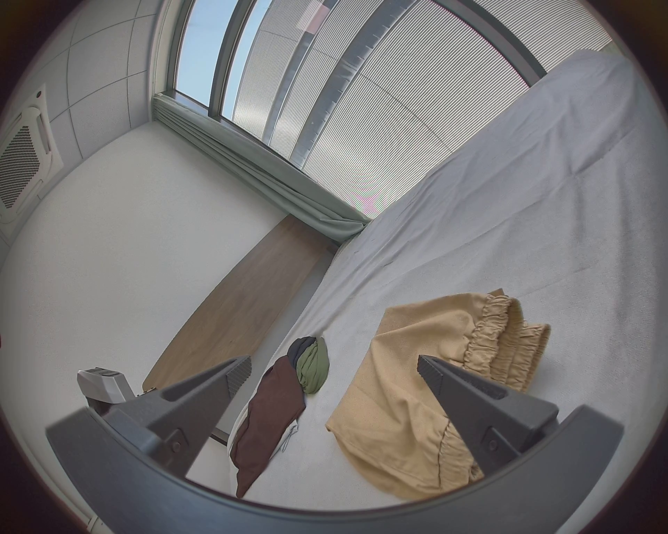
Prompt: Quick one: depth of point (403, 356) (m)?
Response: 0.20 m

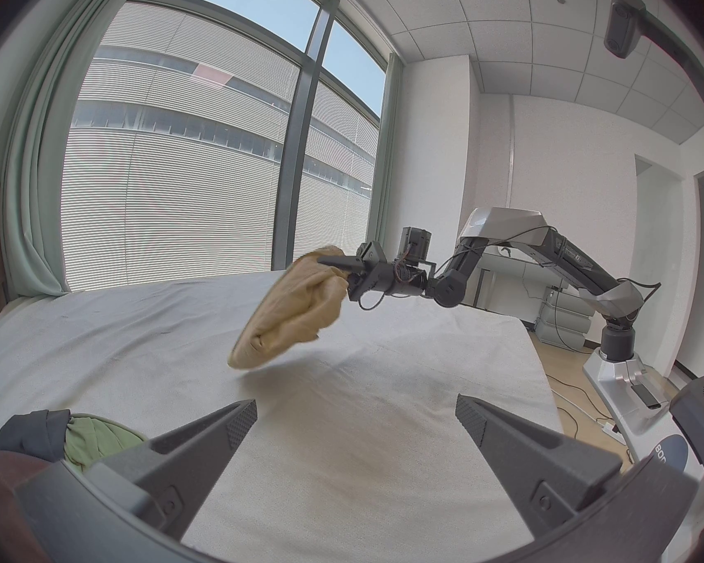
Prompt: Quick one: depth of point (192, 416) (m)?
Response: 0.23 m

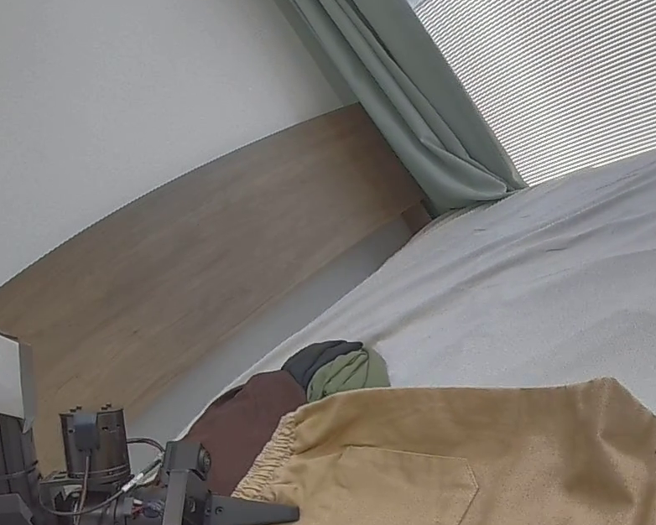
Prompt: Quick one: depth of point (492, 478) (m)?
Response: 0.21 m

